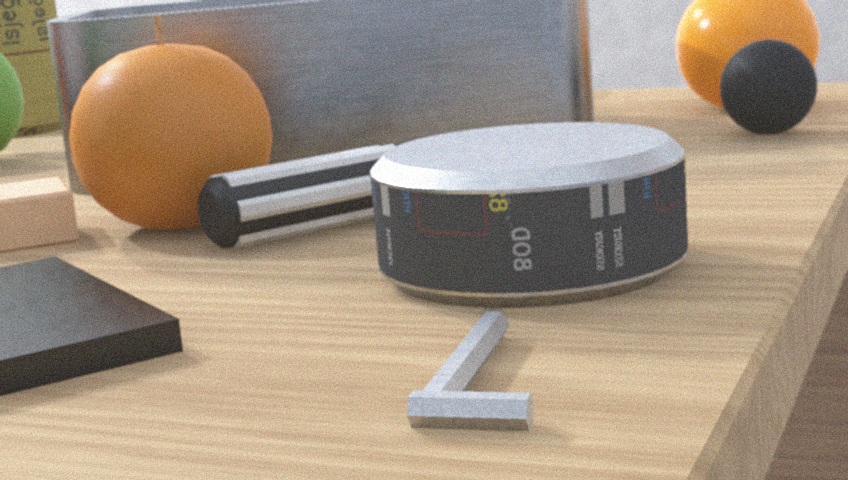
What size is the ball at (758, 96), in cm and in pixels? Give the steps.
Real span ≈ 3.8 cm
Edges: (734, 121), (802, 53)
Span in the image = √((802 - 734)² + (121 - 53)²) = 96 px
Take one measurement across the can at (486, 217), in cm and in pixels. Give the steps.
Real span ≈ 8.2 cm
Edges: (375, 224), (686, 206)
Span in the image = √((686 - 375)² + (224 - 206)²) = 312 px
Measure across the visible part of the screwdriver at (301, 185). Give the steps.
Real span ≈ 2.4 cm
Edges: (297, 160), (310, 231)
Span in the image = √((310 - 297)² + (231 - 160)²) = 72 px
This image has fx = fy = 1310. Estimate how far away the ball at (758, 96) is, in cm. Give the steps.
Depth = focal length · real span / span in the image = 1310 · 3.8 / 96 = 51.9 cm
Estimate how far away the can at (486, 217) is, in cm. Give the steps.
Depth = focal length · real span / span in the image = 1310 · 8.2 / 312 = 34.4 cm
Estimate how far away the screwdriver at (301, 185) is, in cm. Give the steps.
Depth = focal length · real span / span in the image = 1310 · 2.4 / 72 = 43.7 cm
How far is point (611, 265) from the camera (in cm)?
32.3
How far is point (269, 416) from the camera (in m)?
0.264
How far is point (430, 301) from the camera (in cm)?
33.8
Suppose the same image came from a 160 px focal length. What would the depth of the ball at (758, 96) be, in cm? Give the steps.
Depth = focal length · real span / span in the image = 160 · 3.8 / 96 = 6.3 cm
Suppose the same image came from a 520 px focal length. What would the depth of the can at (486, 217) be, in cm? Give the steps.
Depth = focal length · real span / span in the image = 520 · 8.2 / 312 = 13.7 cm
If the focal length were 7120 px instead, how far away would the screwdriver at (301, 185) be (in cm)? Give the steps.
Depth = focal length · real span / span in the image = 7120 · 2.4 / 72 = 237.3 cm
